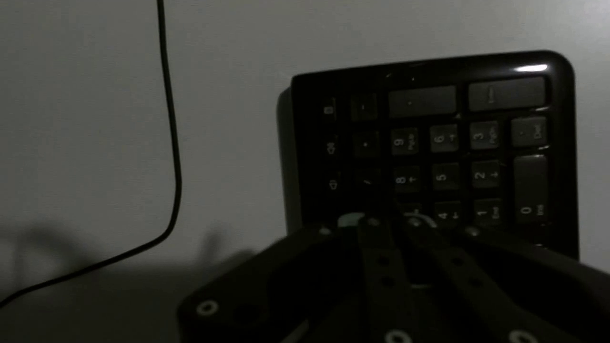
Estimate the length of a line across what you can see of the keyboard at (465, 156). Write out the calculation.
True span ~ 13.5 cm
Edges: (297, 161), (575, 154)
Span in the image = sqrt((575 - 297)**2 + (161 - 154)**2) = 278 px
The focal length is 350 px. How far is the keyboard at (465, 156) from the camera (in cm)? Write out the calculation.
Distance from the camera = focal length * true span / span in the image = 350 * 13.5 / 278 = 17.0 cm
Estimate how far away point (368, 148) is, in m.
0.178
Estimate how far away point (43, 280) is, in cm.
25.5
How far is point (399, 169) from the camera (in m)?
0.177
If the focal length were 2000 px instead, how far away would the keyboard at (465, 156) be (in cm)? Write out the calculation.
Distance from the camera = focal length * true span / span in the image = 2000 * 13.5 / 278 = 97.1 cm
